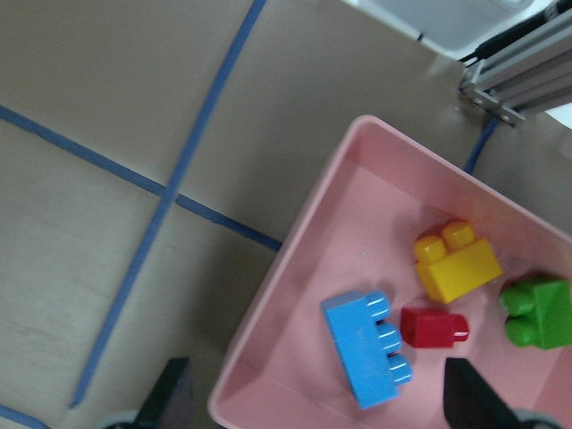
Query: Is the red block at (427, 328) right of the gripper or left of it?
Result: Right.
Query: Relative to the gripper, how far over to the left or right is the green block at (537, 303)? Measure in centimetres.
Result: Right: 21.7 centimetres.
Query: how far in front of the tool tip is the red block at (427, 328), along the approach
Measure in centimetres.
Result: Roughly 20.4 centimetres.
Query: how much further does the gripper need to advance to be level with the green block at (537, 303)
Measure in centimetres.
Result: Roughly 22.1 centimetres.
